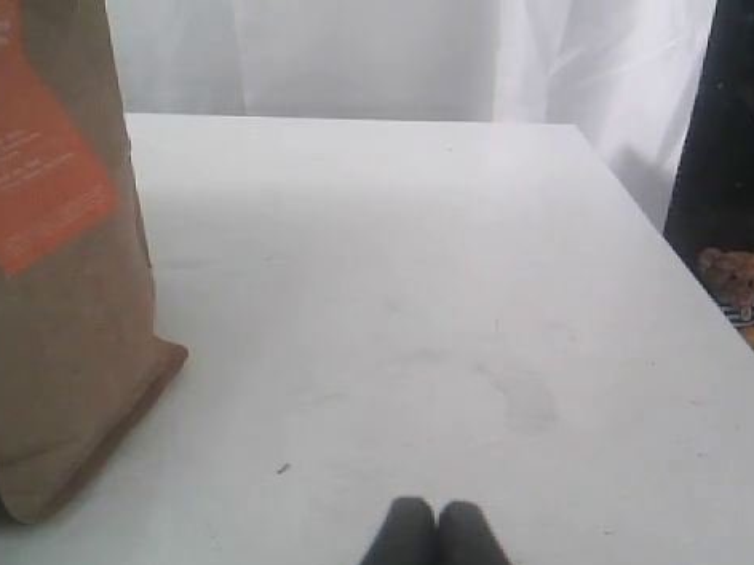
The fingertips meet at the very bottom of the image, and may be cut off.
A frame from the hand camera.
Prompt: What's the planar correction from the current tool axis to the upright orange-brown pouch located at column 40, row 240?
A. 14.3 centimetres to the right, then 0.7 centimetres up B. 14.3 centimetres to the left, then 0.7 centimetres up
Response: B

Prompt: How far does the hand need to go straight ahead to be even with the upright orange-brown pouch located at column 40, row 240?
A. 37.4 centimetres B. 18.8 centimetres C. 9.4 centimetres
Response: B

